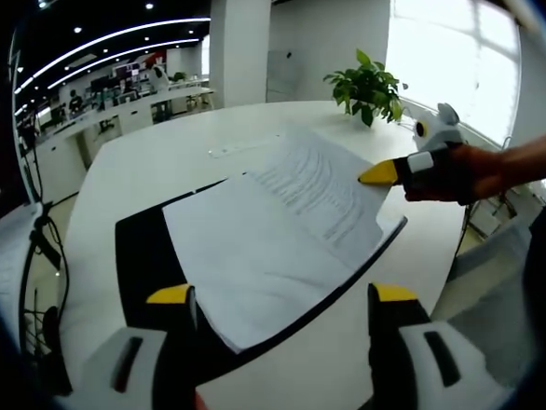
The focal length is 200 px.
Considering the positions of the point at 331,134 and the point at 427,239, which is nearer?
the point at 427,239

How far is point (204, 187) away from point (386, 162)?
340 millimetres

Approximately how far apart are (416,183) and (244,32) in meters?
3.009

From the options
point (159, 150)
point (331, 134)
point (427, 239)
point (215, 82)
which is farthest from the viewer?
point (215, 82)

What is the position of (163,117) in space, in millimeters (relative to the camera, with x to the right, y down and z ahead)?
(-2602, -2009, 3768)

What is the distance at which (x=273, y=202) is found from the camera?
1.149 feet

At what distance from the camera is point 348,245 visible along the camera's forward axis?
274mm

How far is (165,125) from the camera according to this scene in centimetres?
79.9

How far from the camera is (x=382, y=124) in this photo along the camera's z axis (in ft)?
3.089

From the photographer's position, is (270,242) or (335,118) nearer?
(270,242)

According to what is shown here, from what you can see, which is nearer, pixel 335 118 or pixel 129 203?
pixel 129 203

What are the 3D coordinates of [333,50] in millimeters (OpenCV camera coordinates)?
(832, -2193, 2060)

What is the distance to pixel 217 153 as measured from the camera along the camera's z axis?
1.730ft

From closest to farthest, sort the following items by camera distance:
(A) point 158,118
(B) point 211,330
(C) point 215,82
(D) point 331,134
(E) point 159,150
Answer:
(B) point 211,330 < (E) point 159,150 < (D) point 331,134 < (C) point 215,82 < (A) point 158,118

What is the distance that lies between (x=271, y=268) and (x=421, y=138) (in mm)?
291

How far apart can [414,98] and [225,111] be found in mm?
2208

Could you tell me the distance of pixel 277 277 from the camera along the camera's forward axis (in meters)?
0.238

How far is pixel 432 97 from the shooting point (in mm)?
1441

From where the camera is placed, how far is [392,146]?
650mm

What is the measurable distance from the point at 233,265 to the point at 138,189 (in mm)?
322

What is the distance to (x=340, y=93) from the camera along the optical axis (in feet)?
2.597

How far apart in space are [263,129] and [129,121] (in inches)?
74.45

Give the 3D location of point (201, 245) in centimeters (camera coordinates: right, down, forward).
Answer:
(-10.7, 6.1, 27.8)
